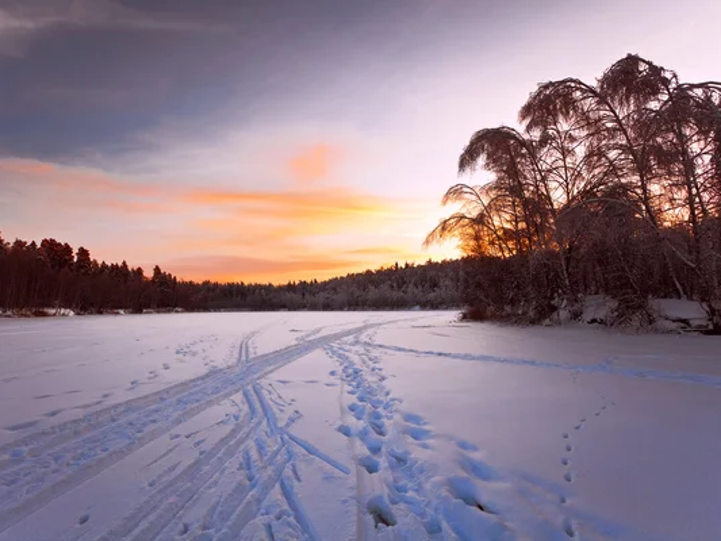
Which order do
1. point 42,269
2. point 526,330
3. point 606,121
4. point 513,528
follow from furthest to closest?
point 42,269 > point 526,330 > point 606,121 > point 513,528

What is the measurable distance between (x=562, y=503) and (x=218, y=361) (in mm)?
8096

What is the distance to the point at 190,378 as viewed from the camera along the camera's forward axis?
716 centimetres

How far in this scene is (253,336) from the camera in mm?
15744

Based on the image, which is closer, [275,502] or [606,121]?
[275,502]

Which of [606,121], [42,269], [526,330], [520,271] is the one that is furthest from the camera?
[42,269]

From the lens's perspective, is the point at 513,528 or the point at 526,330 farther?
the point at 526,330

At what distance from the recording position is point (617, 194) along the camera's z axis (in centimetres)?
1221

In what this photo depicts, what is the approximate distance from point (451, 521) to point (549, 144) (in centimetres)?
1662

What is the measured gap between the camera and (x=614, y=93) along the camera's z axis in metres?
11.5

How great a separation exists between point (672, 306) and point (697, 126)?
552 cm

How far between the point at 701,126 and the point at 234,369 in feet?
42.8

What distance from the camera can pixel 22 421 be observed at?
14.9 ft

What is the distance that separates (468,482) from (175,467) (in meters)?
2.58

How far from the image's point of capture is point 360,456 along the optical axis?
3696 mm

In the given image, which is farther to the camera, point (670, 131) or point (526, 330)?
point (526, 330)

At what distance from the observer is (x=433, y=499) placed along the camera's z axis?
9.47 feet

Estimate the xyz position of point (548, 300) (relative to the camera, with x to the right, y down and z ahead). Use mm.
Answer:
(8069, 1319, 16780)

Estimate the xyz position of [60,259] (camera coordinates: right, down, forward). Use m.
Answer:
(-55.91, -2.11, 68.49)

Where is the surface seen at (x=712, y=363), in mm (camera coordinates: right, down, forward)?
(6452, 1708, 7289)

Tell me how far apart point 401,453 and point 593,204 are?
11.7 m

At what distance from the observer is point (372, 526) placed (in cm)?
256

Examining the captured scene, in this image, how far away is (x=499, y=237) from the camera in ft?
63.6
